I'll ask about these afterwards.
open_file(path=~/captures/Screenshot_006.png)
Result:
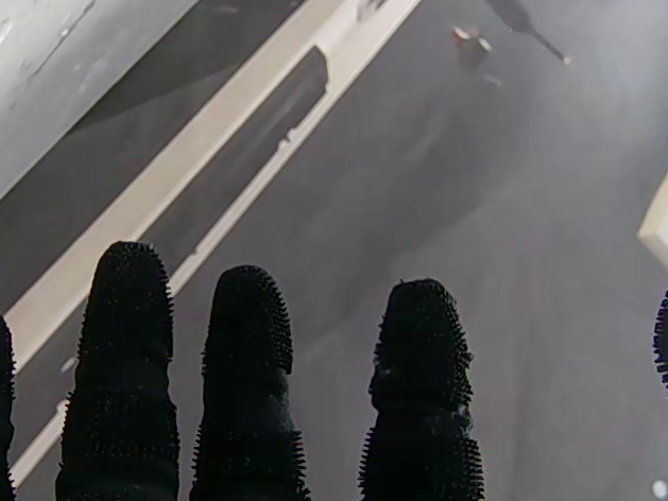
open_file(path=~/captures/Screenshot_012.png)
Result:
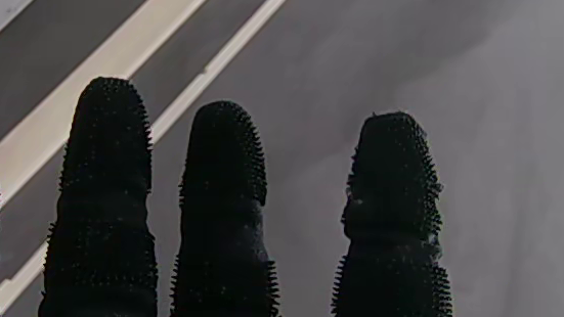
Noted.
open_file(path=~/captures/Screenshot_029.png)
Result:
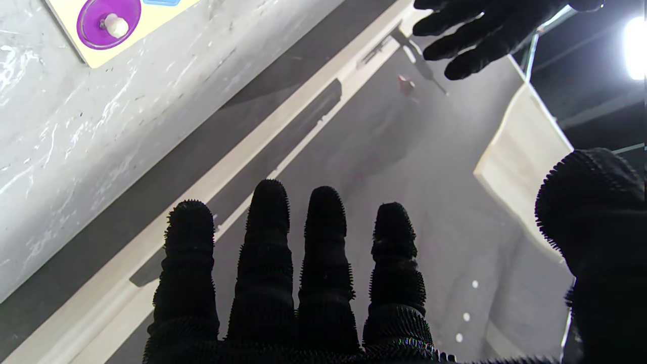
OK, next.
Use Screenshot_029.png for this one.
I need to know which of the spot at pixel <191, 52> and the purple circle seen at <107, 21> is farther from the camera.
the spot at pixel <191, 52>
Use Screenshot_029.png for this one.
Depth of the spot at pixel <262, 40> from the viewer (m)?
approx. 0.469 meters
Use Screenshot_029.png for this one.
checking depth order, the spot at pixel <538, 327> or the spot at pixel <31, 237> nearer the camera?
the spot at pixel <31, 237>
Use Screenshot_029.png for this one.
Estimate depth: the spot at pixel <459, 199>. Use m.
approx. 0.795 meters
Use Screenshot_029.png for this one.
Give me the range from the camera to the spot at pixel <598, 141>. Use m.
approx. 2.999 meters
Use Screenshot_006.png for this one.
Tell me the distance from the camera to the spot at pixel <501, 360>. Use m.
approx. 0.701 meters
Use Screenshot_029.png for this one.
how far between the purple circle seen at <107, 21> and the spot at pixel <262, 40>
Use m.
approx. 0.319 meters
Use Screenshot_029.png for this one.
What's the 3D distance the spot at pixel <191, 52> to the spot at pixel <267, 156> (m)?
approx. 0.279 meters
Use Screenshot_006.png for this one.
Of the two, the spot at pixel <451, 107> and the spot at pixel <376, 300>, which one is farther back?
the spot at pixel <451, 107>
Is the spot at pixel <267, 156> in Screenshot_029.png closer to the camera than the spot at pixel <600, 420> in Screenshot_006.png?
yes
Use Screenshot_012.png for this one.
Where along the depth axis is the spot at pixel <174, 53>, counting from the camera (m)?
approx. 0.534 meters
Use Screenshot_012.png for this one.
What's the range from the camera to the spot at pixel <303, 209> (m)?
approx. 0.590 meters
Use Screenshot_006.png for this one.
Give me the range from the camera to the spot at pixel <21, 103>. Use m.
approx. 0.376 meters
